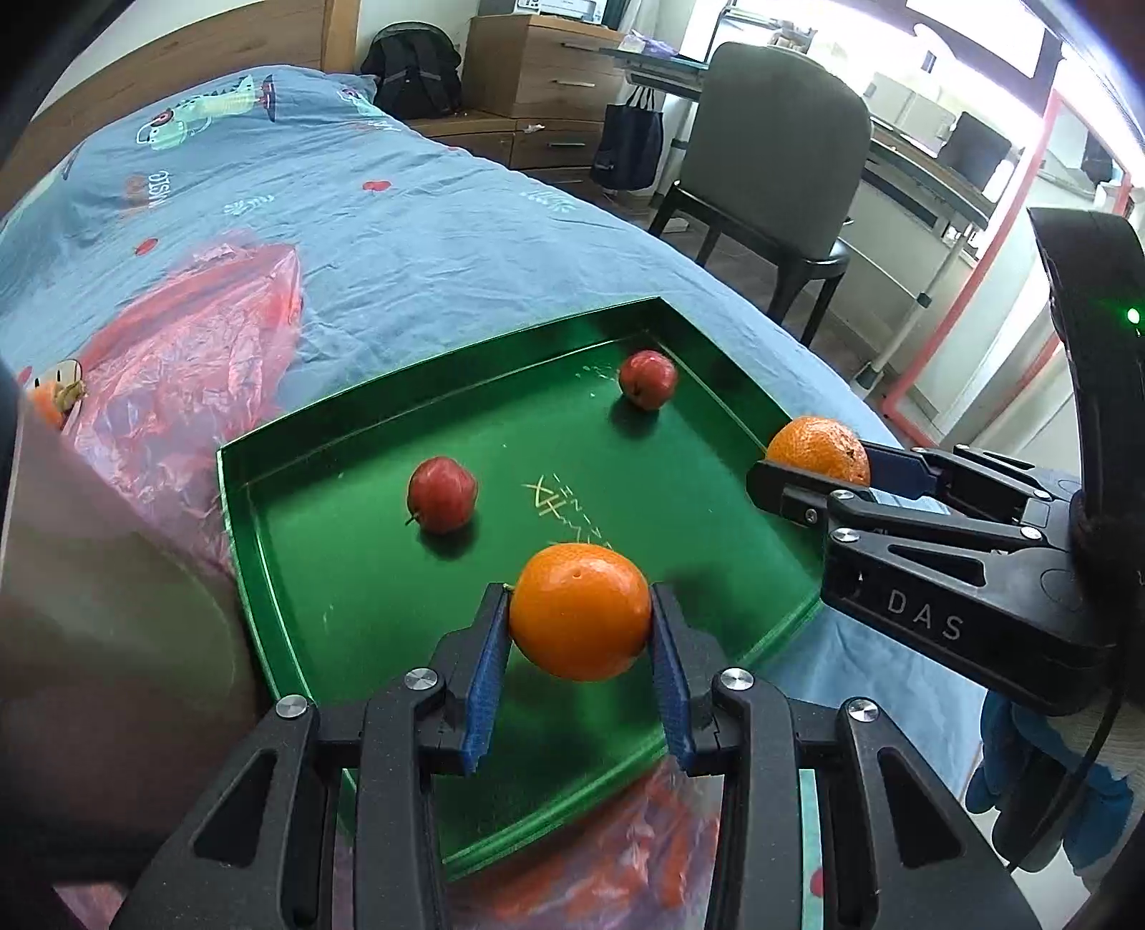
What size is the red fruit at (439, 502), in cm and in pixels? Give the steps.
Physical size: about 3.4 cm
Edges: (433, 533), (449, 458)
Apparent size = sqrt((449 - 433)^2 + (533 - 458)^2) = 77 px
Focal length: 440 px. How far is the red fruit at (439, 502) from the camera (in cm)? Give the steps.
Depth = focal length * physical size / apparent size = 440 * 3.4 / 77 = 19.4 cm
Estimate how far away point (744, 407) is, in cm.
26.9
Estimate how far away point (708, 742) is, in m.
0.062
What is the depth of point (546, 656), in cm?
10.2
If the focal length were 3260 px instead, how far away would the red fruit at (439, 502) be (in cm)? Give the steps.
Depth = focal length * physical size / apparent size = 3260 * 3.4 / 77 = 143.9 cm
